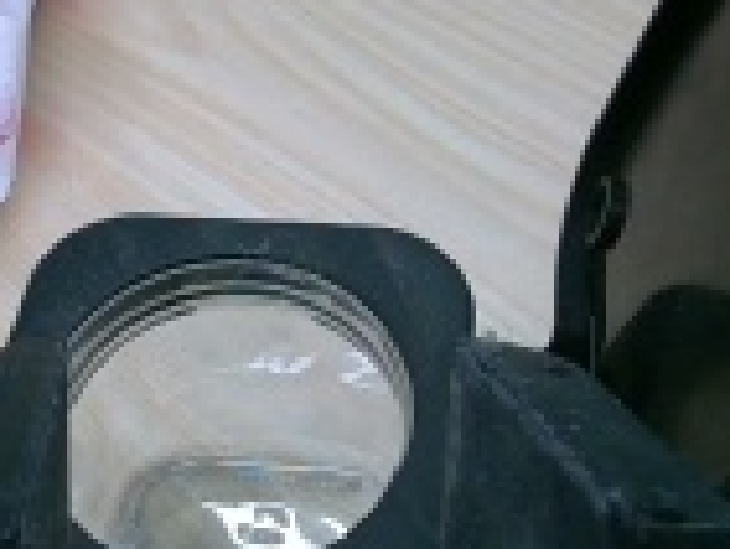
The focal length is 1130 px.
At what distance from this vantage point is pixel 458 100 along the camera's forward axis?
325 millimetres

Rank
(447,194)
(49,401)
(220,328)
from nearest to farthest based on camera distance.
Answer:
(49,401) → (220,328) → (447,194)

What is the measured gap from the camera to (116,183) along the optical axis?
307mm

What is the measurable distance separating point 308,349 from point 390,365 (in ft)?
0.069

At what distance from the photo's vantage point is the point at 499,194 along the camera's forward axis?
11.99 inches

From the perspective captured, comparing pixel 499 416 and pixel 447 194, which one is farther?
pixel 447 194

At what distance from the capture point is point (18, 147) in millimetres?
316

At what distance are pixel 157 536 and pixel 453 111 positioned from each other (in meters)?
0.149

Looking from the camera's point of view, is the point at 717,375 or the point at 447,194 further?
the point at 447,194

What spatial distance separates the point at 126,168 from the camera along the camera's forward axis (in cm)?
31.1

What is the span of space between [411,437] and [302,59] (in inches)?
7.62

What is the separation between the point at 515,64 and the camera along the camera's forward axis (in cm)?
33.5

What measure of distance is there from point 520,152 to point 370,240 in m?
0.134

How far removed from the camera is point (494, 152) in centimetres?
31.3

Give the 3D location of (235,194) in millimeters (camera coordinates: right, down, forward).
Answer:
(-35, -21, 304)

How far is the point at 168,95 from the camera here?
0.328m

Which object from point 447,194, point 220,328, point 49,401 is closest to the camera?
point 49,401

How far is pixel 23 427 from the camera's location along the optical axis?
0.269ft

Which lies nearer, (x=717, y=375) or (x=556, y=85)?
(x=717, y=375)

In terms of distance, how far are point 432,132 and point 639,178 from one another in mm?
166

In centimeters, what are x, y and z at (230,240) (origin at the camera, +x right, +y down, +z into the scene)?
(-2.3, -0.6, 18.8)

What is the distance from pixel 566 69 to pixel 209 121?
100mm

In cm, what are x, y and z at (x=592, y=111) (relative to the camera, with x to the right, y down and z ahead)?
(5.9, -4.3, 32.3)
